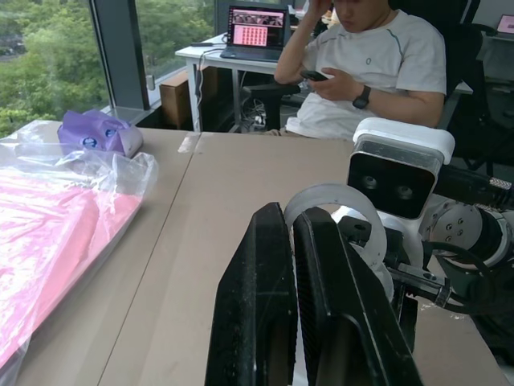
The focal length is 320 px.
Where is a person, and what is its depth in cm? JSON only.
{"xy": [369, 65], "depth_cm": 98.6}
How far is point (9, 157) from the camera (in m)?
0.484
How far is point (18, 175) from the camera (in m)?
0.459
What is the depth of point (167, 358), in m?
0.282
